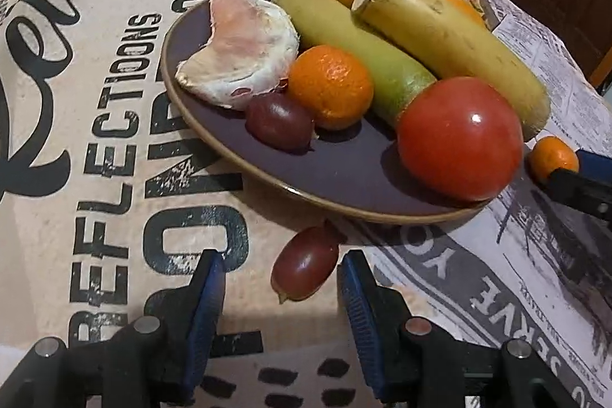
Copying the photo's arrangement of the tangerine at pixel (327, 78) and the red tomato at pixel (459, 132) onto a shelf, which side would the tangerine at pixel (327, 78) occupy, right or left? left
If the red tomato at pixel (459, 132) slid steadily leftward across the picture while the tangerine at pixel (327, 78) stayed put, would their side-to-side gap shrink at first? yes
To tow the printed newspaper-style cloth at pixel (22, 183) toward the nearer side edge of the picture, do you pull it left? yes
